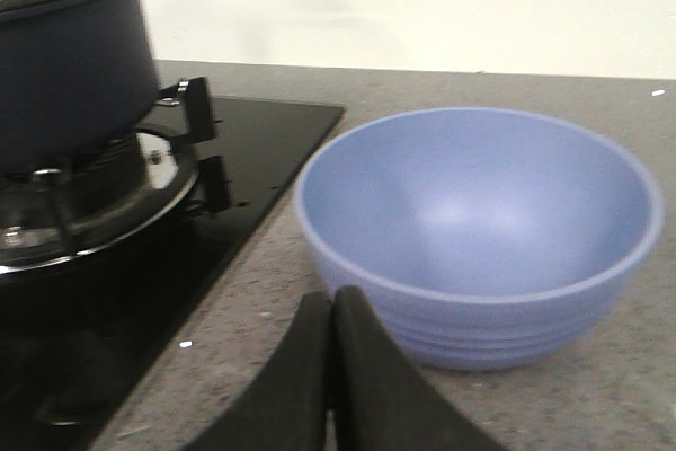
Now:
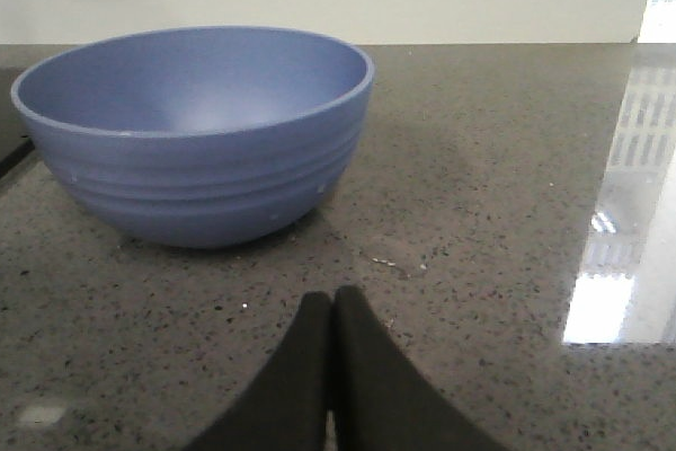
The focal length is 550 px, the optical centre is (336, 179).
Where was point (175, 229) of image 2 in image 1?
[430, 360]
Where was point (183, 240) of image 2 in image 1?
[433, 364]
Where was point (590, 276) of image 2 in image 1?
out of view
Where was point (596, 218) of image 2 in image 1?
out of view
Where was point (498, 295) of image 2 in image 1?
out of view
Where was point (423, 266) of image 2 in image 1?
out of view
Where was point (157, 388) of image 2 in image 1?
out of view
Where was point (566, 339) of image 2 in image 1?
out of view
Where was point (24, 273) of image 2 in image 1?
hidden
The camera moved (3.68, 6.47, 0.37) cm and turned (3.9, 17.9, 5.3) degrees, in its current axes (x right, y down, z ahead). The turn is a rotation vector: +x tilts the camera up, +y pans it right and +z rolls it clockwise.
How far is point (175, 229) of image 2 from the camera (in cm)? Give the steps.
Match in image 1: (430, 360)
Lens distortion: small
Without the rotation = (430, 360) rotated by (-3.9, -17.9, -5.3) degrees = (276, 399)
Shift in y = 399 - 229 = 170 px
Pixels from centre = 399 - 179 = 220 px
Depth = (focal length * move down - pixels from centre * move ahead) / shift = (550 * 6.47 - 220 * 0.37) / 170 = (3558.5 - 81.4) / 170 = 3477.1 / 170 = 20.5 cm
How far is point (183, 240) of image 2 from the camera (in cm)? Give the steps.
Match in image 1: (433, 364)
Lens distortion: small
Without the rotation = (433, 364) rotated by (-3.9, -17.9, -5.3) degrees = (279, 403)
Shift in y = 403 - 240 = 163 px
Pixels from centre = 403 - 179 = 224 px
Depth = (focal length * move down - pixels from centre * move ahead) / shift = (550 * 6.47 - 224 * 0.37) / 163 = (3558.5 - 82.88) / 163 = 3475.62 / 163 = 21.3 cm
